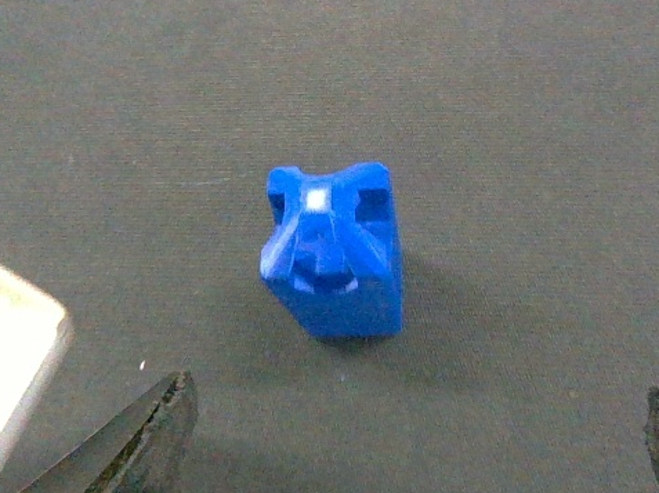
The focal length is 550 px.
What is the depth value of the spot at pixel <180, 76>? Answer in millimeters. 344 millimeters
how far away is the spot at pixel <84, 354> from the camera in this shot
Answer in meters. 0.276 meters
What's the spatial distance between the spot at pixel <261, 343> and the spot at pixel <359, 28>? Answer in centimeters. 20.0 centimeters
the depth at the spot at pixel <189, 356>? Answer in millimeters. 266 millimeters
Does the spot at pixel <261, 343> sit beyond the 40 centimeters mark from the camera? No
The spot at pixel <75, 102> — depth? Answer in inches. 13.7 inches
